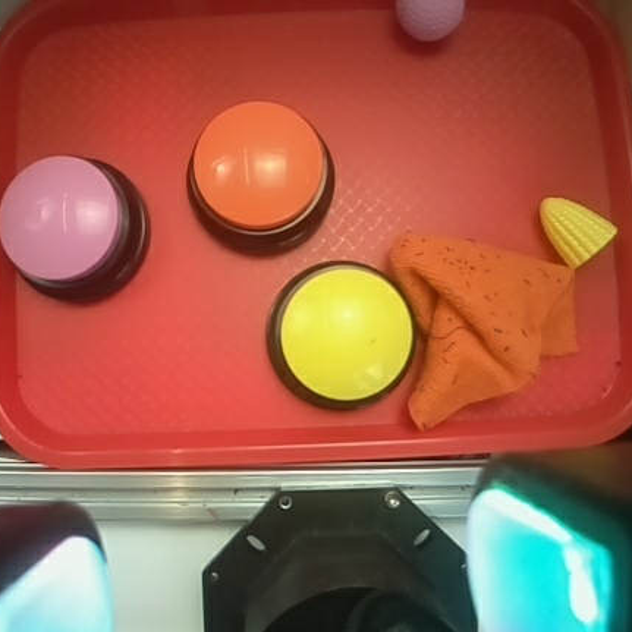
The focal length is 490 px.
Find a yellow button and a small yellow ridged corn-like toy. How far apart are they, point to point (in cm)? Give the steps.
Yellow button: pixel (343, 335), depth ≈ 25.9 cm
Small yellow ridged corn-like toy: pixel (575, 229), depth ≈ 27.4 cm
Offset across the image ≈ 15.1 cm
Depth offset = 27.4 - 25.9 = 1.5 cm
Distance = √(offset across the image² + depth offset²) = √(15.1² + 1.5²) = 15.2 cm
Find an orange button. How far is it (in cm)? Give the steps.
Pixel: (261, 164)
Edge pixels: (189, 168), (327, 168)
Size in pixels = 327 - 189 = 138 px
Physical size ≈ 7.8 cm
Distance = focal length · physical size / size in pixels = 490 · 7.8 / 138 = 27.7 cm
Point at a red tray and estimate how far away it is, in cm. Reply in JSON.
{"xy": [144, 396], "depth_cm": 29.1}
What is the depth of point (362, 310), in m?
0.259
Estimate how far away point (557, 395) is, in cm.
29.4
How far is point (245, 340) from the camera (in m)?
0.292
